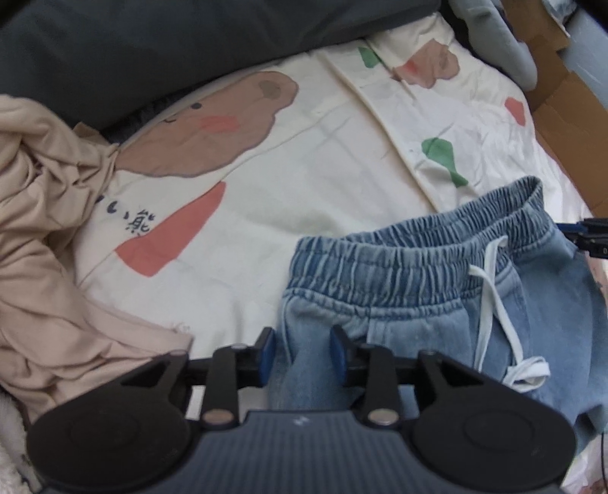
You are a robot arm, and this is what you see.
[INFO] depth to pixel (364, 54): 12.9 inches
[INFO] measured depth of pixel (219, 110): 9.8 inches
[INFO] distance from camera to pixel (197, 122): 9.3 inches
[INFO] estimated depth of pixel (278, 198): 8.6 inches
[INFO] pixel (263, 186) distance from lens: 8.7 inches
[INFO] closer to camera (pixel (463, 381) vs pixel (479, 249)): Pixel (463, 381)
